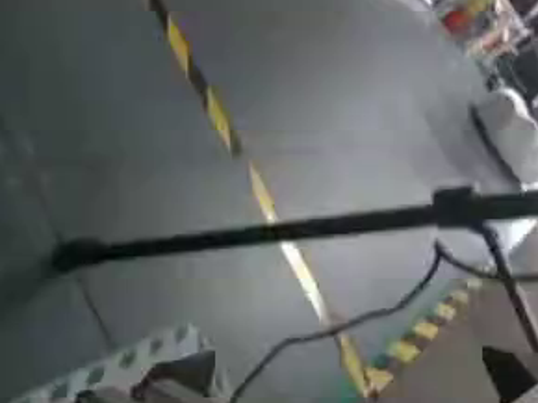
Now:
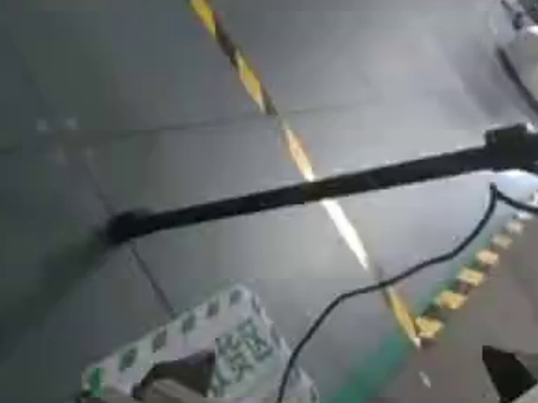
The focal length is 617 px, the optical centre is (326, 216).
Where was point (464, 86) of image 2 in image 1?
[434, 141]
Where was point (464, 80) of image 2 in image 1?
[435, 135]
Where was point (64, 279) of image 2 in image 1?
[1, 304]
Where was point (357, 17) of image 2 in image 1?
[333, 65]
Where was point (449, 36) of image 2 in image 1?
[424, 91]
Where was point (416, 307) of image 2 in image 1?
[367, 357]
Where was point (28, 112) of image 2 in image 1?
out of view
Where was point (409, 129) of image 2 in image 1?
[375, 178]
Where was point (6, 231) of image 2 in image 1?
out of view
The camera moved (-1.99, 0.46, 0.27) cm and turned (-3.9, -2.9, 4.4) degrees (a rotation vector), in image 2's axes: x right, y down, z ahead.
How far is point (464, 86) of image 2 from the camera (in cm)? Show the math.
Same point in image 1: (434, 141)
Lens distortion: small
With the camera's turn undone = (434, 141) rotated by (3.9, 2.9, -4.4) degrees = (460, 88)
Parallax in x = 460 - 464 = -4 px, too small to triangulate
Depth by eye ≈ 261.7 cm
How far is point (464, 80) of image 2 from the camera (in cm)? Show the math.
Same point in image 1: (435, 135)
Lens distortion: small
With the camera's turn undone = (435, 135) rotated by (3.9, 2.9, -4.4) degrees = (461, 81)
Parallax in x = 461 - 464 = -3 px, too small to triangulate
Depth by eye ≈ 268.2 cm
